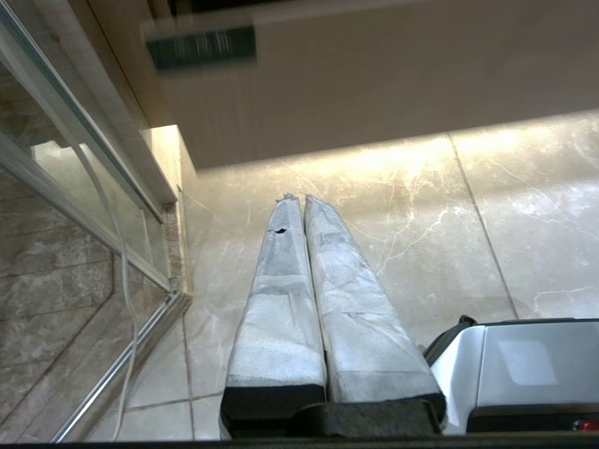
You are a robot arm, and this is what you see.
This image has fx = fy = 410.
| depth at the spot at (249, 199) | 80.3 cm |
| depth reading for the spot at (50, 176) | 32.0 cm |
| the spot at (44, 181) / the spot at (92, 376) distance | 45.5 cm |
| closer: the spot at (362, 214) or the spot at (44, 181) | The spot at (44, 181) |
